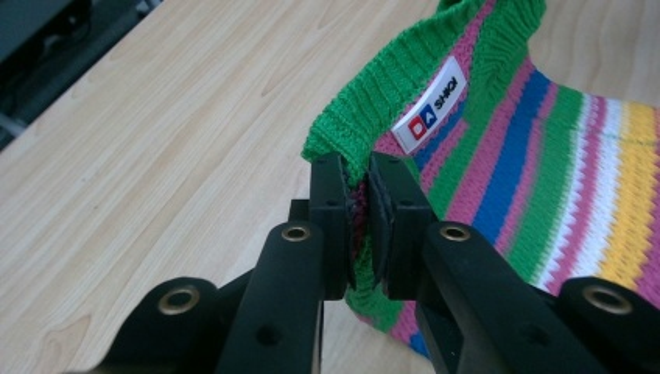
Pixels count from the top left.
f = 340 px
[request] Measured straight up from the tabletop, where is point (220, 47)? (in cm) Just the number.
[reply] 0.0
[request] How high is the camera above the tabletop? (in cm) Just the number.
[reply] 17.1
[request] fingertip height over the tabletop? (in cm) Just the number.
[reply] 7.2
